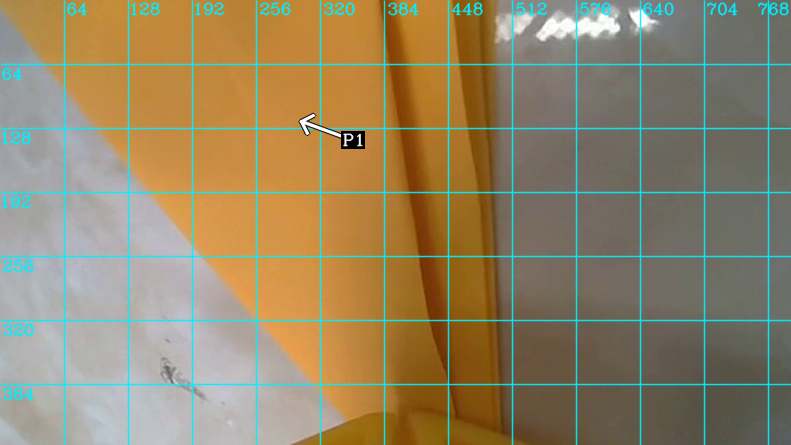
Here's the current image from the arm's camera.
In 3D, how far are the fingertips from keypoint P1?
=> 5.2 centimetres
